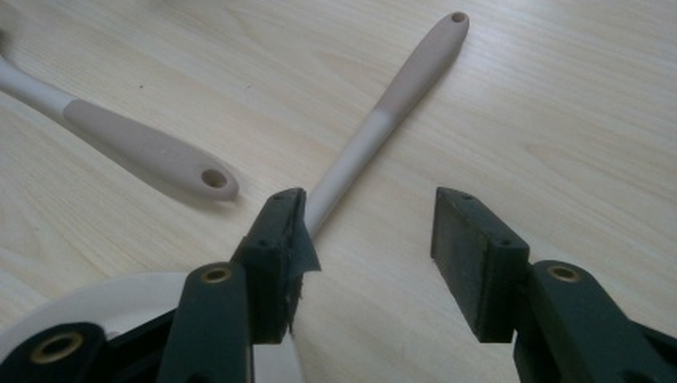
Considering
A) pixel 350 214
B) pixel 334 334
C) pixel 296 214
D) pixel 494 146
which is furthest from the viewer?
pixel 494 146

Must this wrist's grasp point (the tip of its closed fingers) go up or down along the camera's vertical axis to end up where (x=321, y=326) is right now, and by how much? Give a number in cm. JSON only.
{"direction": "down", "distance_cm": 5.3}

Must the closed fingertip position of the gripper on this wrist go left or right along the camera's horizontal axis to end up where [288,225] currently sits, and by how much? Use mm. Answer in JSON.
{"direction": "left", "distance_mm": 21}

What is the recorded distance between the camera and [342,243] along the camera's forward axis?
0.171 meters

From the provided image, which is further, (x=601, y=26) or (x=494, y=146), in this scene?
(x=601, y=26)

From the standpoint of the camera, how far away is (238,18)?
25.7 cm

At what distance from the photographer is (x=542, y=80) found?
0.226m

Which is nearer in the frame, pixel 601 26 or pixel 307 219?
pixel 307 219

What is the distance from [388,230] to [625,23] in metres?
0.249

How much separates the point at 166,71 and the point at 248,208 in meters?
0.122

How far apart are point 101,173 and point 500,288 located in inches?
8.01

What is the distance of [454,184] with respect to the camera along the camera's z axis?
7.38 inches

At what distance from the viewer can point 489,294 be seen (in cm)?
7.3

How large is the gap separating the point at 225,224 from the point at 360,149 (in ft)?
0.260

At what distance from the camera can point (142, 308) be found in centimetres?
13.9

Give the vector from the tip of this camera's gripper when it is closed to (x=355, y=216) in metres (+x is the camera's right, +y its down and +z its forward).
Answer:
(0.000, 0.006, 0.065)

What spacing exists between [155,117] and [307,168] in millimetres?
101

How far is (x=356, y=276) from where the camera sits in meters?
0.163

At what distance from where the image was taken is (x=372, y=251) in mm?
169

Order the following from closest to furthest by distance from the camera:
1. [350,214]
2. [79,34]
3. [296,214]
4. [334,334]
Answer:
[296,214] → [334,334] → [350,214] → [79,34]

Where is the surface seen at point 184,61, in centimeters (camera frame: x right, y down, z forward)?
(-10.4, -8.8, 23.4)

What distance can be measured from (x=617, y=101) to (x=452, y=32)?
0.366 feet

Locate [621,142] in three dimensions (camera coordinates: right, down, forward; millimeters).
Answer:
(166, -28, 201)

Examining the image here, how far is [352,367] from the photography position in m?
0.144

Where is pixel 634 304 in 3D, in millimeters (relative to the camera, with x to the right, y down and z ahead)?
(135, 52, 157)

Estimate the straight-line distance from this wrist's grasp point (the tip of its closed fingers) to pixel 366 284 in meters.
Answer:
0.061

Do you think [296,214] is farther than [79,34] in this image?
No
